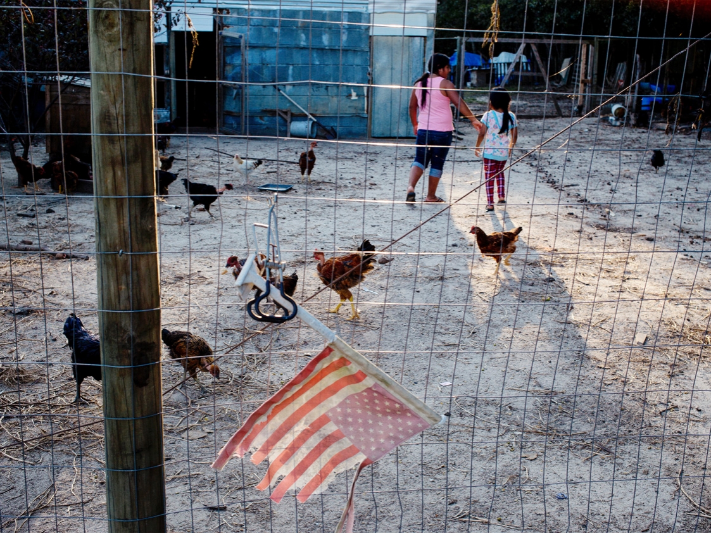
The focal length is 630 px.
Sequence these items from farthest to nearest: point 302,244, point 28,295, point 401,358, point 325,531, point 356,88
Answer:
point 356,88, point 302,244, point 28,295, point 401,358, point 325,531

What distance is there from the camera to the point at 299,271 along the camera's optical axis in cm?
627

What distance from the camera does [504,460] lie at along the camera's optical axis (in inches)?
132

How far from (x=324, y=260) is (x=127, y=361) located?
3.17 meters

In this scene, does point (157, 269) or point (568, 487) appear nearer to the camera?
point (157, 269)

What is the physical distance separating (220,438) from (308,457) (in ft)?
4.89

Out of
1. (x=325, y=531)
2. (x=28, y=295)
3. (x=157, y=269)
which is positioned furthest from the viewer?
(x=28, y=295)

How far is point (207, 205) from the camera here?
8.20 metres

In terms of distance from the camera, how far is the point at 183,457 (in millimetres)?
3356

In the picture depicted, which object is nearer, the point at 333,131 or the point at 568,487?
the point at 568,487

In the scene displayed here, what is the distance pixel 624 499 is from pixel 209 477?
2043 mm

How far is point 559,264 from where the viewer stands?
21.5 ft

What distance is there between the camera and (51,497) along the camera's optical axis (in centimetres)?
299

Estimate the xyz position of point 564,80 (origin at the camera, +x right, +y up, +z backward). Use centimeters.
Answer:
(870, 774, -2634)

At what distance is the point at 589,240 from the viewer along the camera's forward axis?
7.35 m

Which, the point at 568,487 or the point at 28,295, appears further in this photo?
the point at 28,295

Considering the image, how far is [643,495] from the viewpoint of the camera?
10.2 feet

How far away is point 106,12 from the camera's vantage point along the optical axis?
75.0 inches

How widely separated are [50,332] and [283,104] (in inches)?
452

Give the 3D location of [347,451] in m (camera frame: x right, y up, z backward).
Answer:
(-0.03, -0.65, -2.23)

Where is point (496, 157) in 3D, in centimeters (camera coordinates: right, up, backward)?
(167, 129, -750)

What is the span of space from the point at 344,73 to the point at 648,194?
8.09 m

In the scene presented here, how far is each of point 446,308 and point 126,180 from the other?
3.77 metres
